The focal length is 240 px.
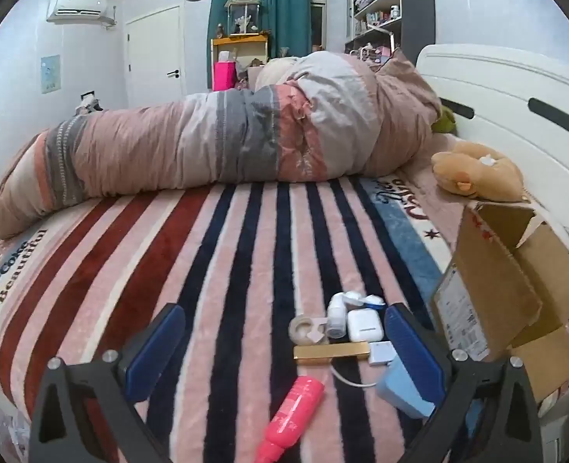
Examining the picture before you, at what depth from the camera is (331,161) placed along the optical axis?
566 mm

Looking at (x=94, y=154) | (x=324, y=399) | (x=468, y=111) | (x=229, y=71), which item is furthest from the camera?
(x=229, y=71)

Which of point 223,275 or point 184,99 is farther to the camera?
point 184,99

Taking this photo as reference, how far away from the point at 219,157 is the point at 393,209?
42.6 cm

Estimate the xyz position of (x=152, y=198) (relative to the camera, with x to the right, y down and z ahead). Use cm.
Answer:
(-34.4, -8.6, 54.6)

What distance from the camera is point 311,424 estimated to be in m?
0.181

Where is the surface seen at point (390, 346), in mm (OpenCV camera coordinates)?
(129, 139, 244)

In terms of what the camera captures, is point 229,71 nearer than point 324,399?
No

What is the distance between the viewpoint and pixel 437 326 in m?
0.271

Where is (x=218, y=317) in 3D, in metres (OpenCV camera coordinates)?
(-0.087, 0.113, 0.290)

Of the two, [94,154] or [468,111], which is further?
[468,111]

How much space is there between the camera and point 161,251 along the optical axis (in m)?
0.391

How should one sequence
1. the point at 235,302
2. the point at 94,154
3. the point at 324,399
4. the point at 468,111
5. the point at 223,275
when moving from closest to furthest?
1. the point at 324,399
2. the point at 235,302
3. the point at 223,275
4. the point at 94,154
5. the point at 468,111

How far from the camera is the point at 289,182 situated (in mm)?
620

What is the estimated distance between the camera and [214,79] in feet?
6.893

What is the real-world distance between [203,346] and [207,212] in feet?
1.034

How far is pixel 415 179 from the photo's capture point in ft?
1.923

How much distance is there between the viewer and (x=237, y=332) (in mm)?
274

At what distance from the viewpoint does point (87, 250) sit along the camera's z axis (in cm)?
37.2

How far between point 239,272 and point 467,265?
0.318 meters

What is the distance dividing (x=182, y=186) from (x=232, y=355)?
454mm

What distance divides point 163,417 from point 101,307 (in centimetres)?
20.1

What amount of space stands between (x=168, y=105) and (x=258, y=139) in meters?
0.263
